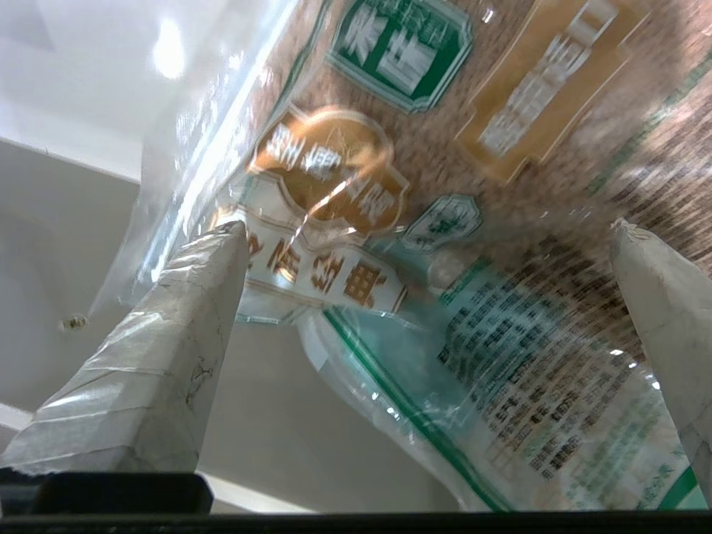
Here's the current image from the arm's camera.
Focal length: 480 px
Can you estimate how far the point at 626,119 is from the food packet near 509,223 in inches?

Close to 1.6 inches.

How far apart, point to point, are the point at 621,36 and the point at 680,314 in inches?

About 2.7 inches apart.

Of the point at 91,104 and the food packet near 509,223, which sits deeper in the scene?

The farther one is the point at 91,104.

